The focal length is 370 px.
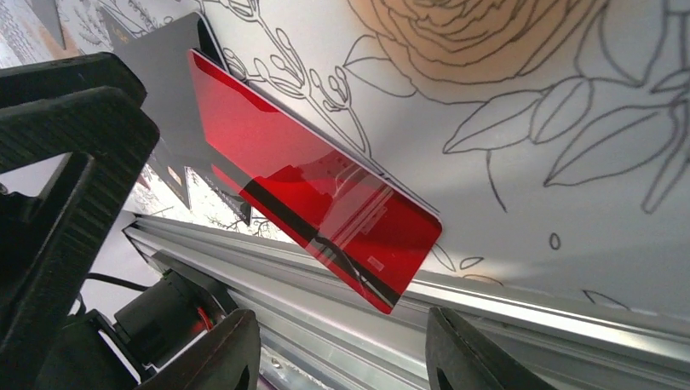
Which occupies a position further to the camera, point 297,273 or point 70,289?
point 297,273

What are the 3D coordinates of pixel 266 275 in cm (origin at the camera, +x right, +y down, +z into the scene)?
(-4.6, 4.7, 21.1)

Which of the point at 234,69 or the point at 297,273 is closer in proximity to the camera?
the point at 234,69

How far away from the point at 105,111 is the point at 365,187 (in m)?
0.061

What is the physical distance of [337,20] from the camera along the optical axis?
65 millimetres

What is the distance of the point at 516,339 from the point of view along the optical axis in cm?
9.7

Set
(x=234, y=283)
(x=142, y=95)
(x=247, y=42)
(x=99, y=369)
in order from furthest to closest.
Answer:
(x=99, y=369)
(x=234, y=283)
(x=142, y=95)
(x=247, y=42)

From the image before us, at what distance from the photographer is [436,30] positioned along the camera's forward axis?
5.4 centimetres

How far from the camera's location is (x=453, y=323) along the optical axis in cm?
8.2

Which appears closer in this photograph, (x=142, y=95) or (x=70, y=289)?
(x=70, y=289)

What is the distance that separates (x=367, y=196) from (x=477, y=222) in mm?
27

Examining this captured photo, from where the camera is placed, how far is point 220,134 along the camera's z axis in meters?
0.122

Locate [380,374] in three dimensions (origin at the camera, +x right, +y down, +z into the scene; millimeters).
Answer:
(14, 72, 145)

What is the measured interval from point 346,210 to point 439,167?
34 mm

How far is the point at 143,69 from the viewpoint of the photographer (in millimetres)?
137

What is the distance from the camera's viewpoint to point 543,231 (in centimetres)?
6.1

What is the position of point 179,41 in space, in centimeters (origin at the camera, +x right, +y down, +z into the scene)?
(-4.9, -4.5, 10.7)

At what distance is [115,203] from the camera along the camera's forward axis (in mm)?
88

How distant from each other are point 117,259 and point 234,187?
552 millimetres

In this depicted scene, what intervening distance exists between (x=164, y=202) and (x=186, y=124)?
0.448ft

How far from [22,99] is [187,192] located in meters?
0.101

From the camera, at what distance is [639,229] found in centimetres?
5.1

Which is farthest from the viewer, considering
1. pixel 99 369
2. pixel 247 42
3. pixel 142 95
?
pixel 99 369
